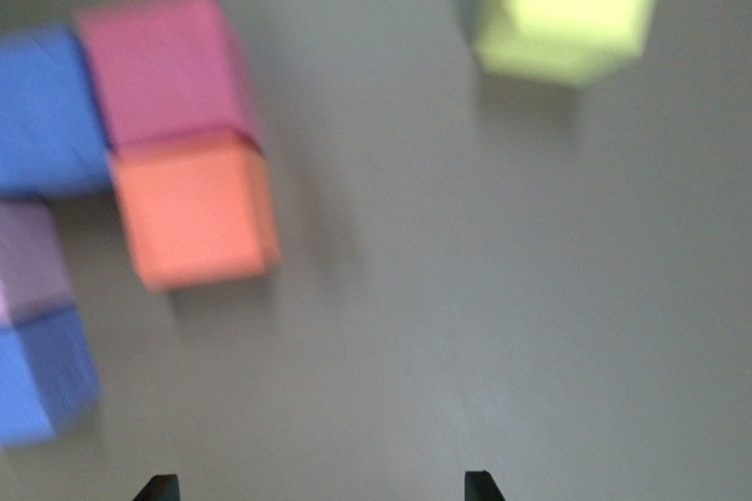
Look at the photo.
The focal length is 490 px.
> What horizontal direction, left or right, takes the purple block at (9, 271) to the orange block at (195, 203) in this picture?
right
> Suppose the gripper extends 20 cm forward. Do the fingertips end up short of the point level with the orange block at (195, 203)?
no
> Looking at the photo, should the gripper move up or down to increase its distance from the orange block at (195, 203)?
down
